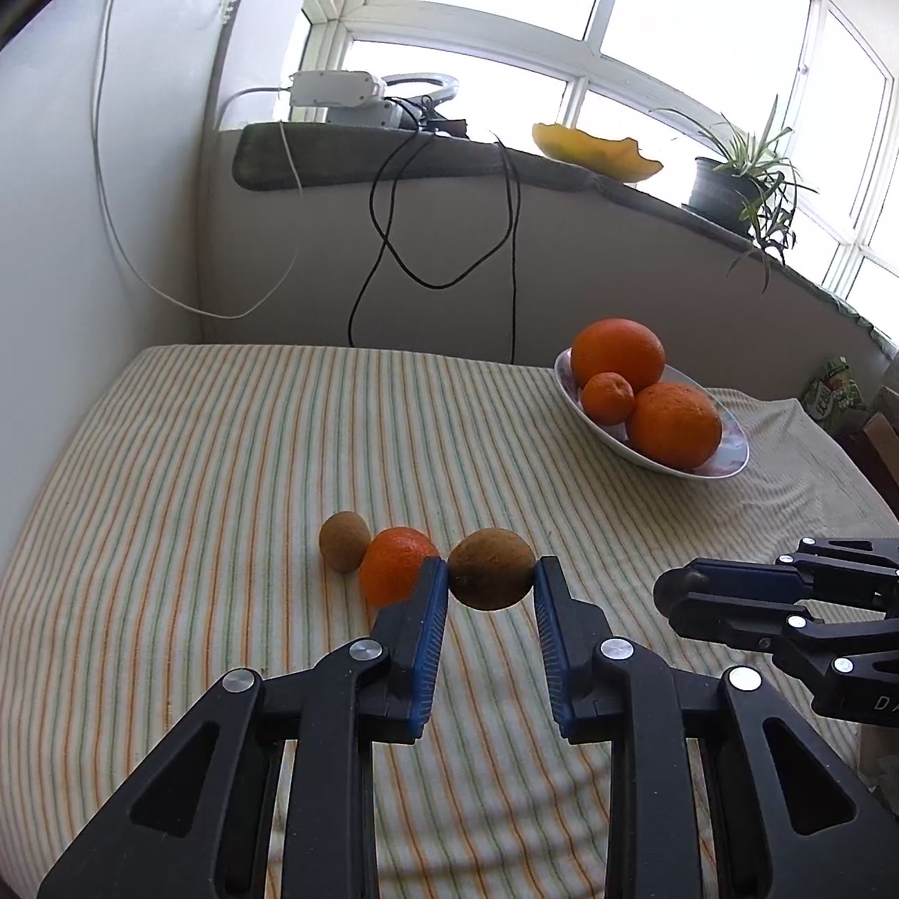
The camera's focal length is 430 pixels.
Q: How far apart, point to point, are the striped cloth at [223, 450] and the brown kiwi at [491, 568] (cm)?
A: That's roughly 19.5 cm.
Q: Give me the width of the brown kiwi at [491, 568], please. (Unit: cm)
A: Close to 2.5 cm.
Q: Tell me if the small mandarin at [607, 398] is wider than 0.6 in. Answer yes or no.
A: Yes.
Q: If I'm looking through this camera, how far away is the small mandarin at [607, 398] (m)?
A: 0.276 m.
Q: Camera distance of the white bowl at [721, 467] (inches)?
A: Around 11.3 in.
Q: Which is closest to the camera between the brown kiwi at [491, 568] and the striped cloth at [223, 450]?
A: Going with the brown kiwi.
